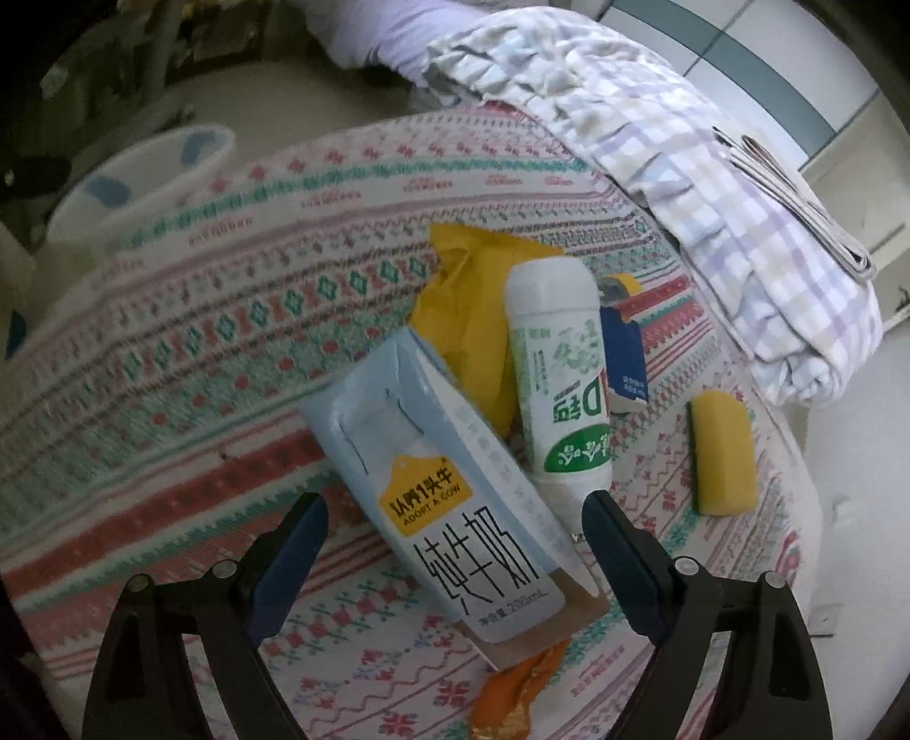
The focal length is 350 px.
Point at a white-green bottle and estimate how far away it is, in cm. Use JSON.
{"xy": [561, 376], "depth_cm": 12.0}
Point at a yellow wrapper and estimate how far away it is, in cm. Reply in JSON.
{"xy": [472, 319], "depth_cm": 14.8}
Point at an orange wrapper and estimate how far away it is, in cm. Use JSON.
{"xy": [512, 695], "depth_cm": 10.8}
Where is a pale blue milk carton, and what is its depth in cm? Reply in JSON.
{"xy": [433, 484], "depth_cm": 10.4}
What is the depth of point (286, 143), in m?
0.59
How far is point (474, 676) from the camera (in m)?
0.12
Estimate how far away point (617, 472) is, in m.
0.18
